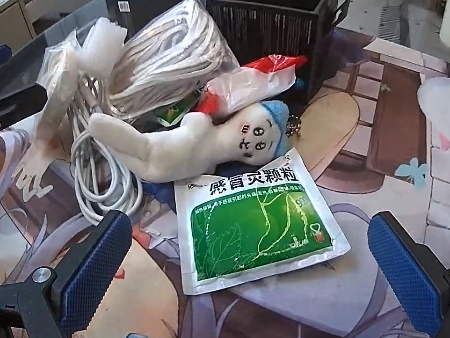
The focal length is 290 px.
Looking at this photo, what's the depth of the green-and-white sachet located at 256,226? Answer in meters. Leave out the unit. 0.14
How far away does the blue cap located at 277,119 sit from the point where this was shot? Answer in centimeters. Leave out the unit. 16
